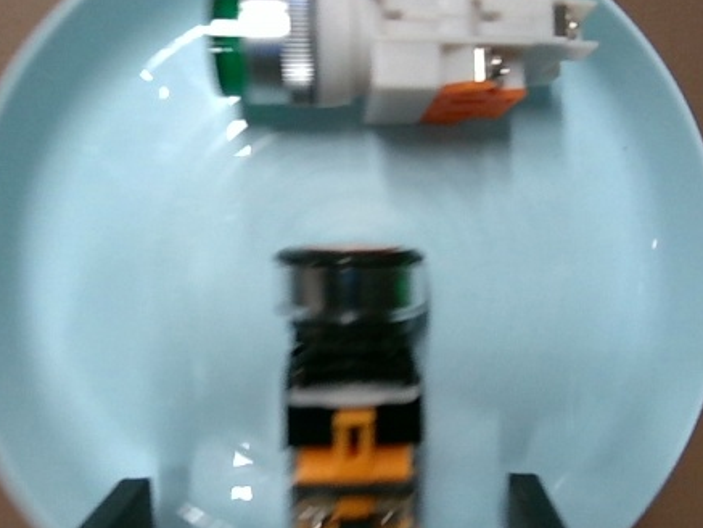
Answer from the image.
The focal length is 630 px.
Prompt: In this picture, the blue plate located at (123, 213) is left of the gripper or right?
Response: left

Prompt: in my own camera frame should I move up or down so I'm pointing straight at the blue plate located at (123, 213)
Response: up

